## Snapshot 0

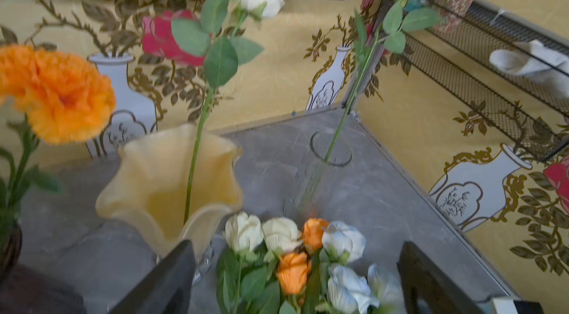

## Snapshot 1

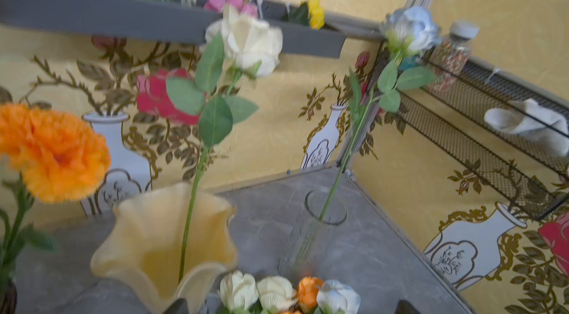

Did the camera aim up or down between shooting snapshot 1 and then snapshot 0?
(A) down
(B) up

A

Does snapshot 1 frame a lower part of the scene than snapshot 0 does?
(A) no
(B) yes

A

